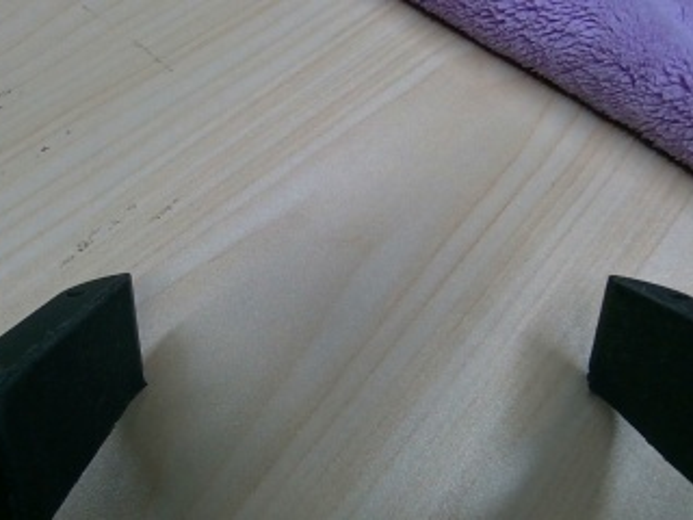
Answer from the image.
How far does point column 544, row 252 lie from the point of view of this shot?
11.3 centimetres.
How much farther into the scene does point column 325, row 425 lie than point column 7, row 456?
4.2 centimetres.
What's the depth of point column 245, row 332 in this frame?
10.2 centimetres.
how far point column 157, row 209 from point column 245, row 332
4.0 centimetres.
Is point column 157, row 209 nearer to the camera than point column 442, row 440, or the other way round?
Point column 442, row 440.
Estimate how far from the lens point column 451, row 471 is.
9.1 centimetres.
